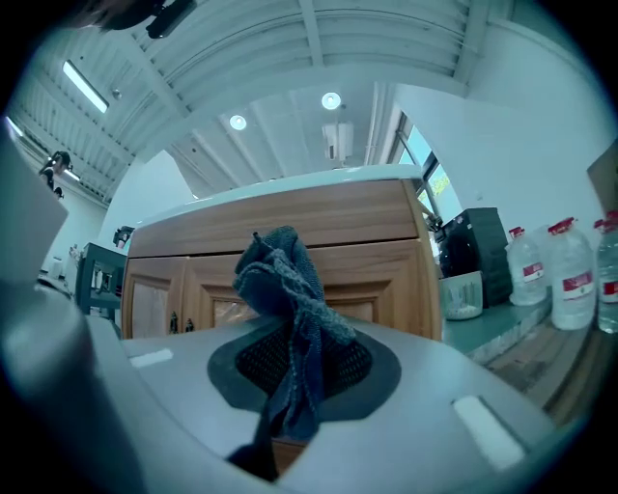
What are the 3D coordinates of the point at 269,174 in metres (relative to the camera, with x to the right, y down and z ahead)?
(-2.031, -3.450, 6.873)

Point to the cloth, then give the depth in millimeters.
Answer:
(289,299), 92 millimeters

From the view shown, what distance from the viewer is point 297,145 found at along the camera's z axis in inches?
211.29

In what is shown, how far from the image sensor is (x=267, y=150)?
5537 millimetres

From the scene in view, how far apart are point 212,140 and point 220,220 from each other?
7156mm

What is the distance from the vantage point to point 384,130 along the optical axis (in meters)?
3.503

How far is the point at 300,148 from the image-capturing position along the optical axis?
5515 mm

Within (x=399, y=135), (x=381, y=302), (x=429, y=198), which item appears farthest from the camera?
(x=399, y=135)

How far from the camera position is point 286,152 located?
5.725 meters

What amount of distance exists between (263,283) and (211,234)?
5.13 inches

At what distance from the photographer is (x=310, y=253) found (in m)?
0.139

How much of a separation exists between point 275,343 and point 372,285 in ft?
0.300

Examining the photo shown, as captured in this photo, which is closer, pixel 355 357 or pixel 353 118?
pixel 355 357

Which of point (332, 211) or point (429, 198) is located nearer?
point (332, 211)

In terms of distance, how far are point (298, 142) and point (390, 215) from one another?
652.2cm

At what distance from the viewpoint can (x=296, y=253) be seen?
0.112 metres

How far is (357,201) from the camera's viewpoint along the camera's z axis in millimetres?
149

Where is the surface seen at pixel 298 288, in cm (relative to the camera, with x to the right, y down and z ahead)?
(-0.7, 2.9, 8.8)
